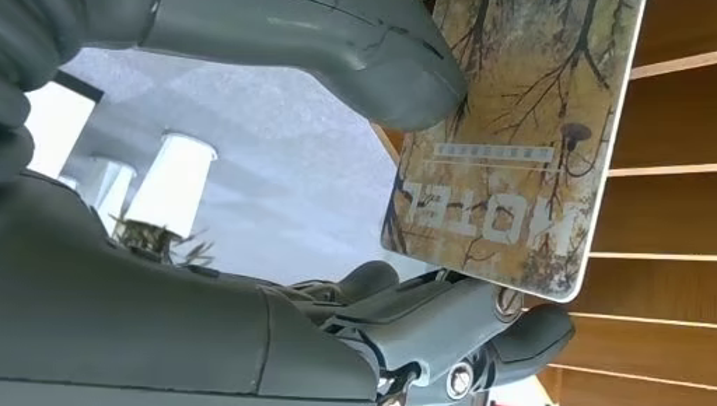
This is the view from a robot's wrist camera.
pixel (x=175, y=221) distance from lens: 9ft
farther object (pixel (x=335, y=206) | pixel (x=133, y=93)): pixel (x=335, y=206)
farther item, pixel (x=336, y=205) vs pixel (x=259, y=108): pixel (x=336, y=205)
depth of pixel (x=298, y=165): 9ft
